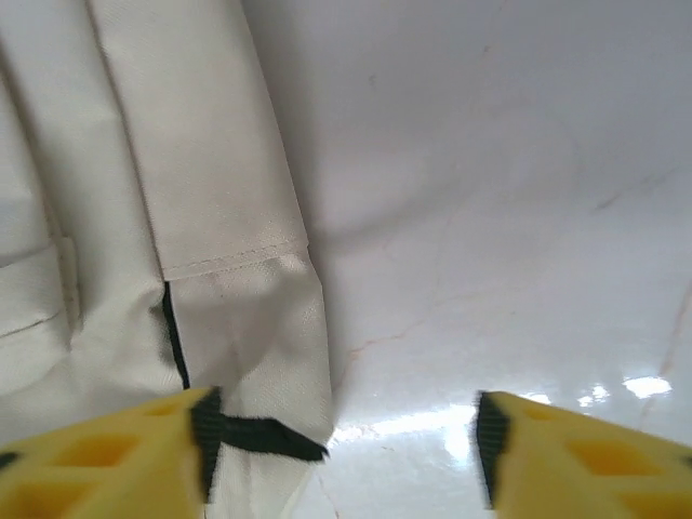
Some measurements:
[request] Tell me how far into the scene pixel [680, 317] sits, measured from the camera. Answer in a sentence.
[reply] The camera is 13.4 centimeters from pixel [680, 317].
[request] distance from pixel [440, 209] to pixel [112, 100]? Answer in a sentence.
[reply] It's about 11.2 centimeters.
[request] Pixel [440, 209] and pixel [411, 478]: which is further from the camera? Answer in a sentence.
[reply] Pixel [411, 478] is further.
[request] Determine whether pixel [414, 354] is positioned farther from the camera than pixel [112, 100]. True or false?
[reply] True.
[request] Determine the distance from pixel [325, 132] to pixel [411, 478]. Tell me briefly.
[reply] Roughly 13.8 centimeters in a straight line.
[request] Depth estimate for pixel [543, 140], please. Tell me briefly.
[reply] Roughly 13.4 centimeters from the viewpoint.
